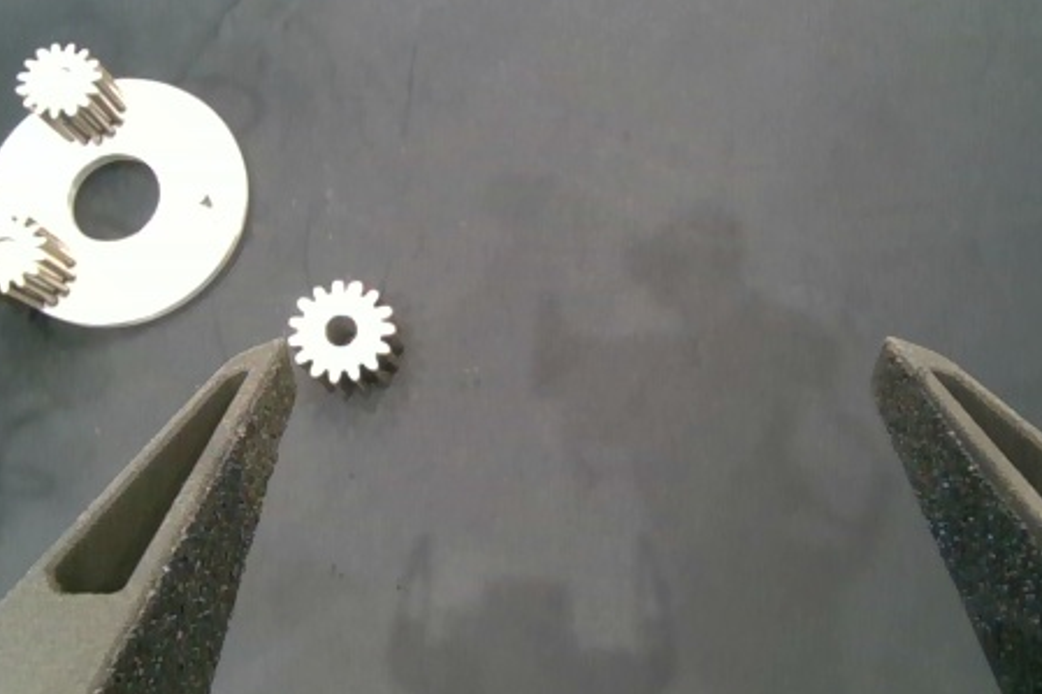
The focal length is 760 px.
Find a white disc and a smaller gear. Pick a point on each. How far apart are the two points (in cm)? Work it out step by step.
White disc: at (145, 270), depth ≈ 38.2 cm
Smaller gear: at (17, 261), depth ≈ 35.4 cm
Offset across the image ≈ 4.7 cm
Depth offset = 38.2 - 35.4 = 2.8 cm
Straight-line distance = sqrt(offset across the image^2 + depth offset^2) = sqrt(4.7^2 + 2.8^2) = 5.5 cm
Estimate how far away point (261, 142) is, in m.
0.405
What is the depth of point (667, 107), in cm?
40.7
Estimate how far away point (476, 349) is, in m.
0.382
